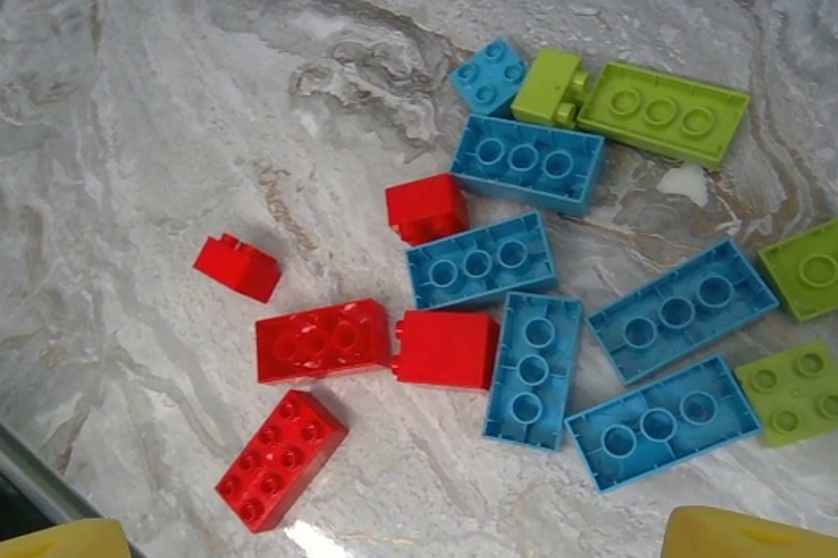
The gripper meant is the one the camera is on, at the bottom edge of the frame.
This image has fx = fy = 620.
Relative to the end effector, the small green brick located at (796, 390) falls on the right.
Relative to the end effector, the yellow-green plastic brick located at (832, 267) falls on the right.
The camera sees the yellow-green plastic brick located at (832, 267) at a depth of 0.236 m.
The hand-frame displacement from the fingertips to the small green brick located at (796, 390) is 0.148 m right, 0.051 m down and 0.120 m forward.
